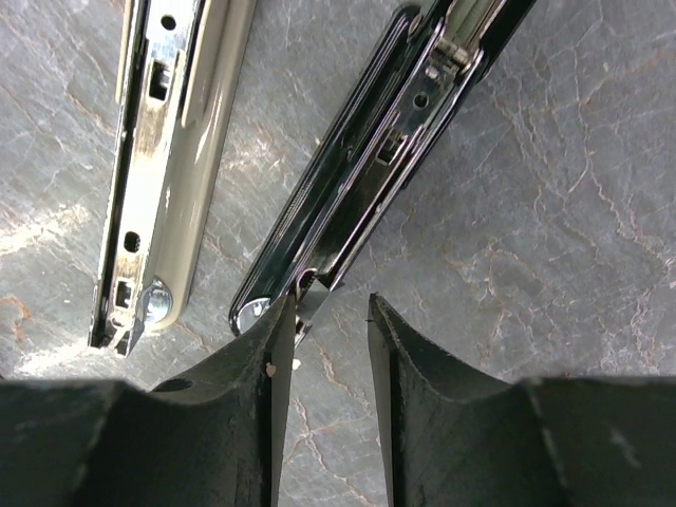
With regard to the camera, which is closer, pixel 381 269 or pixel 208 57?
pixel 208 57

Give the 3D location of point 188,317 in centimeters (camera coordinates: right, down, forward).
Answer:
(-6.9, 3.0, 19.4)

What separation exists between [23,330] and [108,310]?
8.1cm

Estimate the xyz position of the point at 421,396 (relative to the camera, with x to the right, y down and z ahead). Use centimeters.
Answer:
(1.4, 2.3, 6.5)

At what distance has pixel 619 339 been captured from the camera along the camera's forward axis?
0.658 feet

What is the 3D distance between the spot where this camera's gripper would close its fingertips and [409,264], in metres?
0.047

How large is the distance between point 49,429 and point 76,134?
0.494 ft

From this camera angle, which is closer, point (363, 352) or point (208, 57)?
point (208, 57)

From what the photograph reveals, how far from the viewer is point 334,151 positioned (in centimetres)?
13.6

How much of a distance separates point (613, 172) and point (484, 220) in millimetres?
51

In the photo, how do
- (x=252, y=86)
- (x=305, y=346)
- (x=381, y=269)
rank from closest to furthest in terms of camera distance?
1. (x=252, y=86)
2. (x=381, y=269)
3. (x=305, y=346)

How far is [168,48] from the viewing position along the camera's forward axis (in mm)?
112

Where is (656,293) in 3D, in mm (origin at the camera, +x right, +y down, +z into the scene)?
(146, 18, 186)

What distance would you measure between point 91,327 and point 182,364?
6.5cm

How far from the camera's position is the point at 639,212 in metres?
0.166

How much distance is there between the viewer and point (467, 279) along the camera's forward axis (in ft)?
0.599

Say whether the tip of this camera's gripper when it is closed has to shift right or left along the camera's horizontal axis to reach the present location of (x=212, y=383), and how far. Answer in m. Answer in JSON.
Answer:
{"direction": "left", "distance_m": 0.020}

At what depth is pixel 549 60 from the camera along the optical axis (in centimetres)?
13.8

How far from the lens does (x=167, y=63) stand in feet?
0.373

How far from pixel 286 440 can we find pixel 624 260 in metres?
0.198

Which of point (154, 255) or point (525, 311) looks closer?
point (154, 255)

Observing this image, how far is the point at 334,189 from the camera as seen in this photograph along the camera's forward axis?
13.1cm

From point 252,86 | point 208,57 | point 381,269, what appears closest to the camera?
point 208,57

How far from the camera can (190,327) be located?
0.197 m

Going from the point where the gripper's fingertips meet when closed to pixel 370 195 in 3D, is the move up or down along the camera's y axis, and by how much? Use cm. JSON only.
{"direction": "up", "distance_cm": 3.6}

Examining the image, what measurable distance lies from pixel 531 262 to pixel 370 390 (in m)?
0.104

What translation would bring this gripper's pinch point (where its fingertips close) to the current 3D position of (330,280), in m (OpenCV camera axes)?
(0.000, -0.009, -0.005)
